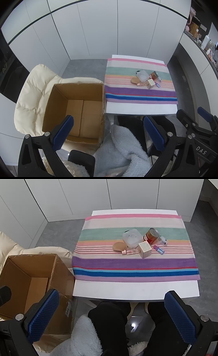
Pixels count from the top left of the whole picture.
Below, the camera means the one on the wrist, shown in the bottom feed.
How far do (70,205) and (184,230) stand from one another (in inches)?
46.24

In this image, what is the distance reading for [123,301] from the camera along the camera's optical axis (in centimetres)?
50.1

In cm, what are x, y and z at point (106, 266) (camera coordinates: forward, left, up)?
(55.9, 1.1, 0.4)

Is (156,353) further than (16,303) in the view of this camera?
No

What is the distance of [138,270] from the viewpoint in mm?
528

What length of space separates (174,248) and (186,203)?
0.827 m

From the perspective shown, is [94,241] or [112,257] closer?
[112,257]

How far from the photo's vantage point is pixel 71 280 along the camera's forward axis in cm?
51.7

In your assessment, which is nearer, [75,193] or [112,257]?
[112,257]

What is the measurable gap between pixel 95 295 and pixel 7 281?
1.425 feet

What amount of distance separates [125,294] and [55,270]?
279 millimetres

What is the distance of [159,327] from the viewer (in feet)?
1.322

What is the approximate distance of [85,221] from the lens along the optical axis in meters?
0.715

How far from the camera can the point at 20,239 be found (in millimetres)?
1079

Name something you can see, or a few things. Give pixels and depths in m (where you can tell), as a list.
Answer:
- small cube box (144, 249): 0.512 m
- purple-blue tube (159, 250): 0.548 m
- red tin can (152, 235): 0.518 m
- white table (131, 291): 0.494 m
- pink bottle (128, 252): 0.574 m
- clear plastic container (131, 238)

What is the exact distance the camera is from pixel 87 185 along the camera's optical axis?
979 mm

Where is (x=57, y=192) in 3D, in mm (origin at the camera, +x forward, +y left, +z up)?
(1076, 550, 768)

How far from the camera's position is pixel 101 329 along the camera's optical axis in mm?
347
